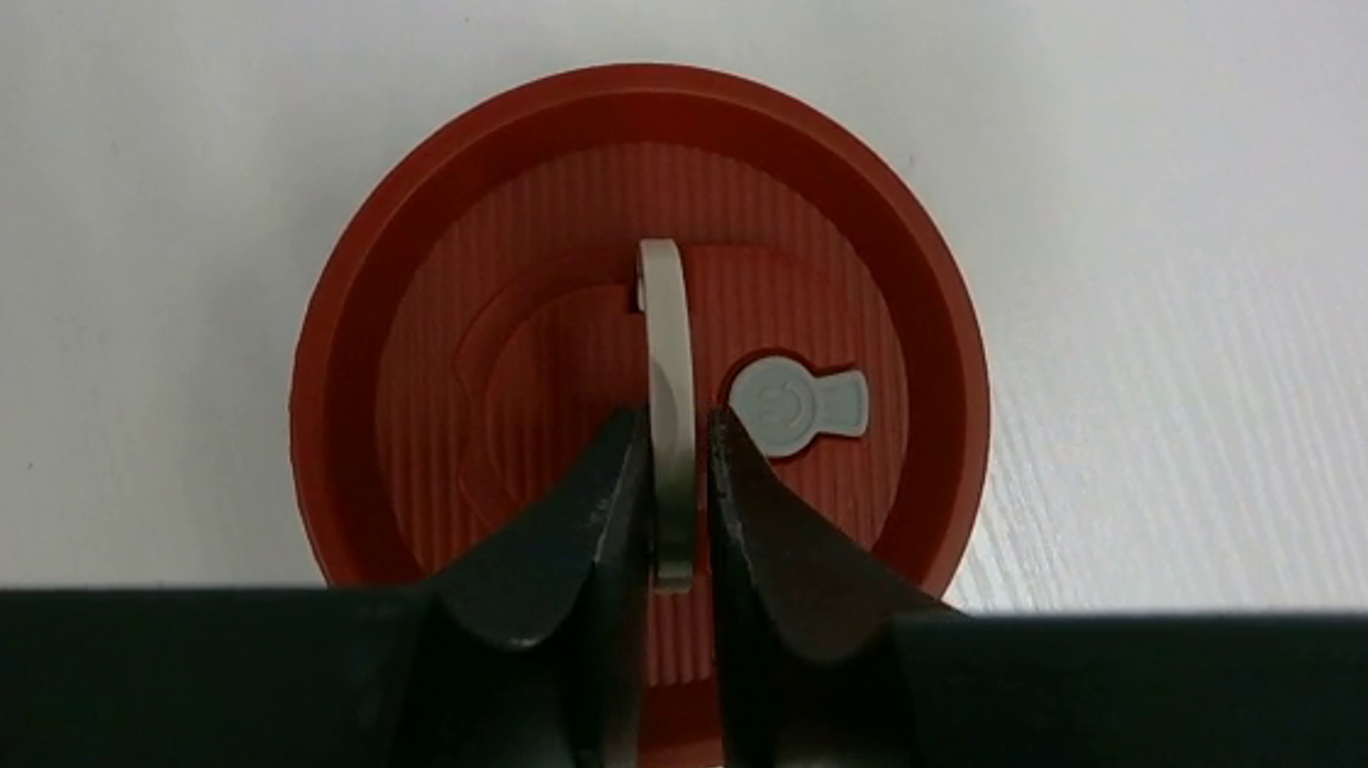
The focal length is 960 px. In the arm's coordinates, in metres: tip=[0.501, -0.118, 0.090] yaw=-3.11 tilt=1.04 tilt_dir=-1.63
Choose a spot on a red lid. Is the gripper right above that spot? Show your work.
Red lid: pixel (471, 332)
Going straight down, the gripper lands at: (671, 431)
Error right in the image ≈ -0.032 m
Error up in the image ≈ 0.016 m
Image right, in the arm's axes = (cos(yaw), sin(yaw)) = (cos(-3.11), sin(-3.11)) = (-1.000, -0.032)
Image up, in the arm's axes = (-sin(yaw), cos(yaw)) = (0.032, -1.000)
Move = error right × image right + error up × image up = -0.032 × (-1.000, -0.032) + 0.016 × (0.032, -1.000) = (0.033, -0.015) m
Goal = tip + move = (0.501, -0.118) + (0.033, -0.015) = (0.534, -0.133) m
Distance to move = √(0.033² + (-0.015)²) = 0.036 m
Lined up (within 0.02 m)? 0.036 ≥ 0.02, so no
